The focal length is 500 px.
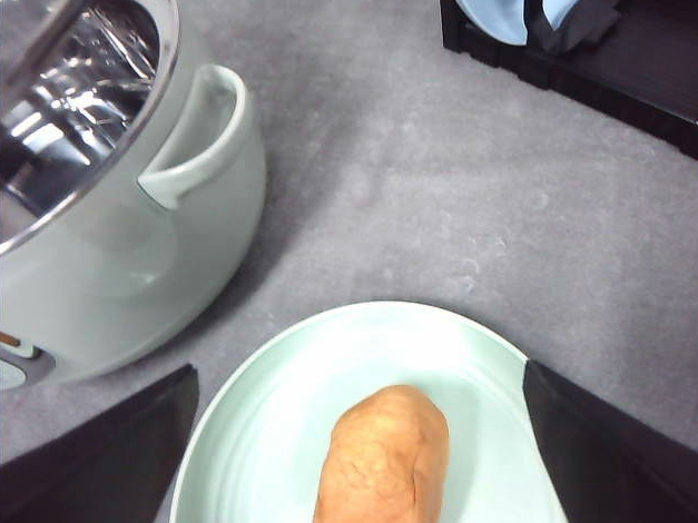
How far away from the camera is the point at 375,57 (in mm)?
407

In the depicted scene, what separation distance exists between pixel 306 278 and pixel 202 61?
0.14m

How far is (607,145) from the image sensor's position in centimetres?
32.2

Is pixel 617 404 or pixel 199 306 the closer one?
pixel 617 404

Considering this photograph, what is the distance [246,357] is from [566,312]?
0.616 feet

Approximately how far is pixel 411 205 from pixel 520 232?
0.07 m

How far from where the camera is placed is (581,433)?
9.7 cm

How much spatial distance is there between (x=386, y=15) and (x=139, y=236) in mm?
304

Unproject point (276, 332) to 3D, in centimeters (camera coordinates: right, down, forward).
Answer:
(-4.5, 4.4, 31.2)

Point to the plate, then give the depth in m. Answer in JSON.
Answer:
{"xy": [275, 416], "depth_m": 0.279}

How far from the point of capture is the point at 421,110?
0.37 metres

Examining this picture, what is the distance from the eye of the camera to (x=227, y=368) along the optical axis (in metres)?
0.31

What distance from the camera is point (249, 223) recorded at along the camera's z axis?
0.31m

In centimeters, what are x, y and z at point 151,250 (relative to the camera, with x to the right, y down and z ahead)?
(-9.6, -0.5, 24.8)

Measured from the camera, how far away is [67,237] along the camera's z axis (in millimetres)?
216

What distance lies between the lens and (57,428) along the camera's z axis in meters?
0.31

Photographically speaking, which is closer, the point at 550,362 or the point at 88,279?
the point at 88,279

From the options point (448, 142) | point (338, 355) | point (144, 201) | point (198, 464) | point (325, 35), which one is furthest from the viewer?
point (325, 35)
